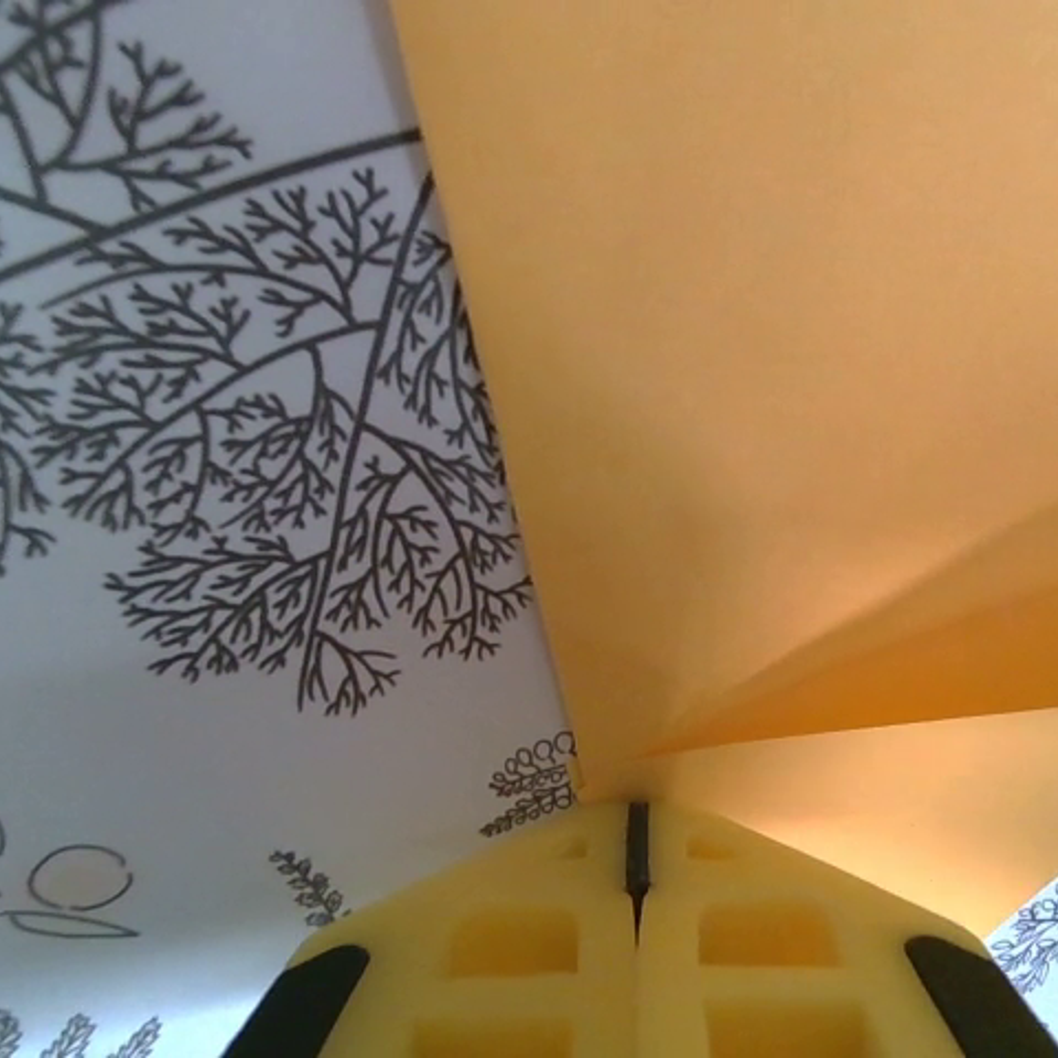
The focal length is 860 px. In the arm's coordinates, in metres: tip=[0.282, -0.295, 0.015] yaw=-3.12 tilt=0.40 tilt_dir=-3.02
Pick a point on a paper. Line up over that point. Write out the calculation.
Paper: at (893, 318)
Going straight down, the gripper lands at: (633, 839)
Offset right in the image ≈ 0.025 m
Offset up in the image ≈ 0.055 m
Image right, in the arm's axes = (cos(yaw), sin(yaw)) = (cos(-3.12), sin(-3.12)) = (-1.000, -0.022)
Image up, in the arm's axes = (-sin(yaw), cos(yaw)) = (0.022, -1.000)
Move = offset right × image right + offset up × image up = 0.025 × (-1.000, -0.022) + 0.055 × (0.022, -1.000) = (-0.024, -0.056) m
New position = tip + move = (0.282, -0.295) + (-0.024, -0.056) = (0.258, -0.351) m
Length of the move = √((-0.024)² + (-0.056)²) = 0.061 m
Already lined up (within 0.02 m)? 0.061 ≥ 0.02, so no
